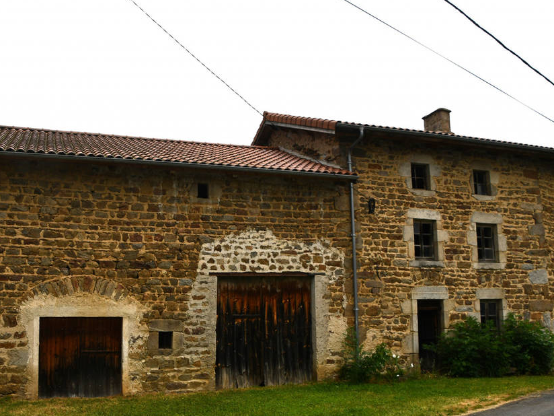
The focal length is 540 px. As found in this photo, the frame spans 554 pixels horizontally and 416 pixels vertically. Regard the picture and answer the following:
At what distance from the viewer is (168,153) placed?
10207 mm

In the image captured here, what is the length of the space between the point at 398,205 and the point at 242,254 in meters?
3.69

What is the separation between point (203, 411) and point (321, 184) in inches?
198

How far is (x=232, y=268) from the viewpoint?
9.84 meters

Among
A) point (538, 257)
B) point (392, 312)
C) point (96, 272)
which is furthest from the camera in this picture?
point (538, 257)

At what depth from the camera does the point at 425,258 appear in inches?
462

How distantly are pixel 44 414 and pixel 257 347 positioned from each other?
154 inches

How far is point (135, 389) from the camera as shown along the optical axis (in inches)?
350

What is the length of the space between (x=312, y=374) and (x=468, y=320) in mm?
3686

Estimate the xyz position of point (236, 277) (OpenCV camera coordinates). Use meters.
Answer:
(-0.75, 1.30, 9.95)

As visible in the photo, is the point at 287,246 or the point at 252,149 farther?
the point at 252,149

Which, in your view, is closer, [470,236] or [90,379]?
[90,379]

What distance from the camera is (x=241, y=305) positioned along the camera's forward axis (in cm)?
992

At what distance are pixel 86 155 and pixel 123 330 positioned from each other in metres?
3.00

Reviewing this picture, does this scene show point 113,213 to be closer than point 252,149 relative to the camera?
Yes

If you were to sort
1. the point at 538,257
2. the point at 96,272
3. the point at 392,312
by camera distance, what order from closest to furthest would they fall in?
the point at 96,272 < the point at 392,312 < the point at 538,257

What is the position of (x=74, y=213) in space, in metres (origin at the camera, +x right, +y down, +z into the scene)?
(-3.47, 0.09, 8.98)

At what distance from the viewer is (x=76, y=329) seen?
8.77m

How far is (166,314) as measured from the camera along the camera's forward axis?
927 cm

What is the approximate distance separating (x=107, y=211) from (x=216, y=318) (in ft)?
8.94

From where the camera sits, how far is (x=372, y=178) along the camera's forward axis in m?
11.4

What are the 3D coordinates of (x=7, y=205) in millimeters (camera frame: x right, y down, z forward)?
(-4445, -40, 8598)

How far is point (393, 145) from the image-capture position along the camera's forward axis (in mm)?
11780
